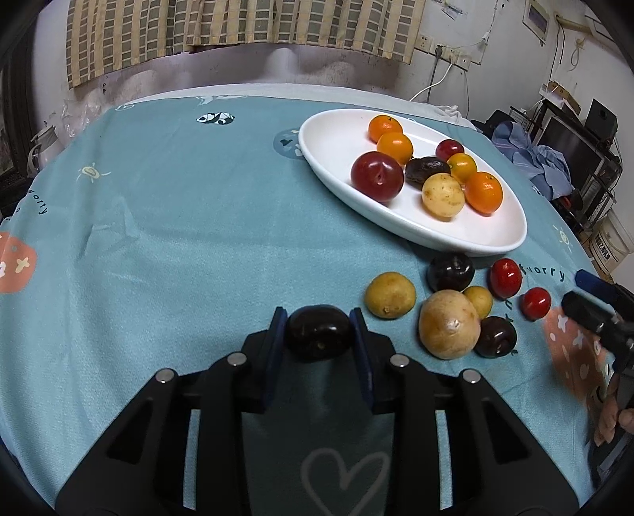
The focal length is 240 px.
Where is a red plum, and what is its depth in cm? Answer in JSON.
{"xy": [377, 175], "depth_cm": 16.8}
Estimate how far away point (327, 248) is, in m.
0.16
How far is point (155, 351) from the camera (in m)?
0.10
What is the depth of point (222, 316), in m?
0.12
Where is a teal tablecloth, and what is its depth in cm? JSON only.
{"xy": [178, 222], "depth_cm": 15.9}
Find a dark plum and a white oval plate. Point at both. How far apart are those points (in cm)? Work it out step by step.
Dark plum: at (319, 335), depth ≈ 10.1 cm
White oval plate: at (328, 131), depth ≈ 25.1 cm
Difference in the image plane ≈ 17.2 cm
Depth difference = 25.1 − 10.1 = 15.0 cm
Total distance = √(difference in the image plane² + depth difference²) = √(17.2² + 15.0²) = 22.8 cm
